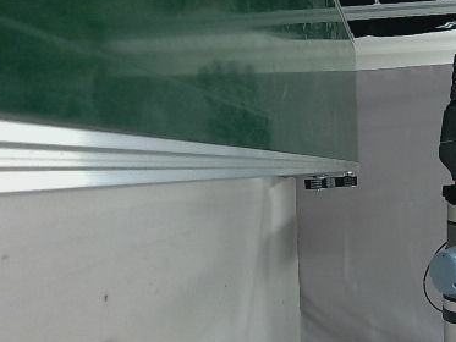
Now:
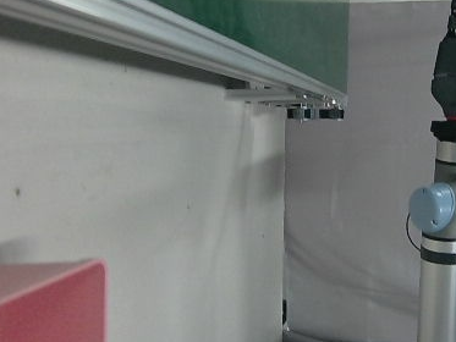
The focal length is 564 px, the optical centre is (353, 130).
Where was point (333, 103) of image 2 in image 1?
[348, 173]
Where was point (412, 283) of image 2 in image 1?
[428, 339]
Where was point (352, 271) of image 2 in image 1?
[368, 330]
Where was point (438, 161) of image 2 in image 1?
[449, 223]
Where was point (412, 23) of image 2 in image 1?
[411, 88]
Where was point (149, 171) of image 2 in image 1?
[196, 258]
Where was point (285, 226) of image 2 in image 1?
[300, 289]
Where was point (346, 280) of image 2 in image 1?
[363, 338]
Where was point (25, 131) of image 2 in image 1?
[108, 241]
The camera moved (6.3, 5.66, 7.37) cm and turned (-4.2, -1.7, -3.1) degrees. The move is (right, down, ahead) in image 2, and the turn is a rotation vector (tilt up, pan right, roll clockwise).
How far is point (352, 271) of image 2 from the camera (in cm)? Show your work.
Same point in image 1: (368, 330)
Lens distortion: small
Corrected for the turn = (368, 330) rotated by (4.2, 1.7, 3.1) degrees = (375, 286)
Parallax in x = 375 - 352 = 23 px
Pixels from centre = 375 - 353 = 22 px
Depth = (focal length × move right - pixels from centre × move ahead) / parallax = (564 × 6.3 - 22 × 7.37) / 23 = (3553.2 - 162.14) / 23 = 3391.06 / 23 = 147.4 cm
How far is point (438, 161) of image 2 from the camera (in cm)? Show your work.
Same point in image 1: (449, 223)
Lens distortion: small
Corrected for the turn = (449, 223) rotated by (4.2, 1.7, 3.1) degrees = (461, 187)
Parallax in y = 187 - 161 = 26 px
Pixels from centre = 187 - 130 = 57 px
Depth = (focal length × move down - pixels from centre × move ahead) / parallax = (564 × 5.66 - 57 × 7.37) / 26 = (3192.24 - 420.09) / 26 = 2772.15 / 26 = 106.6 cm
